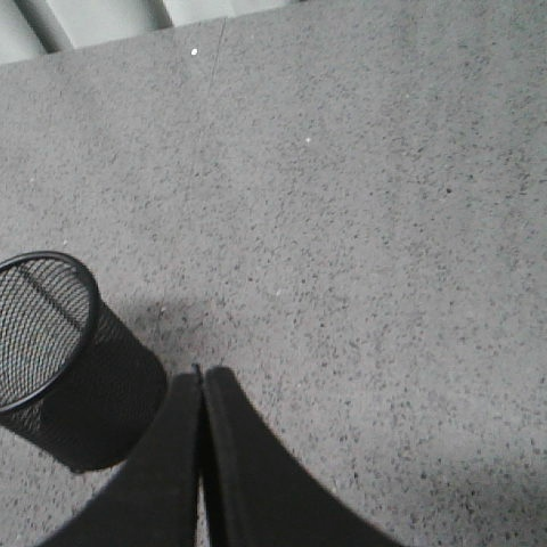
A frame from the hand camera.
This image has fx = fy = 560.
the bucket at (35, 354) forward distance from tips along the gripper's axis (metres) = 0.20
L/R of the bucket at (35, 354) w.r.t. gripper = left
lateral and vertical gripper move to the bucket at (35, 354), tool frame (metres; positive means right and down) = (-0.10, 0.10)
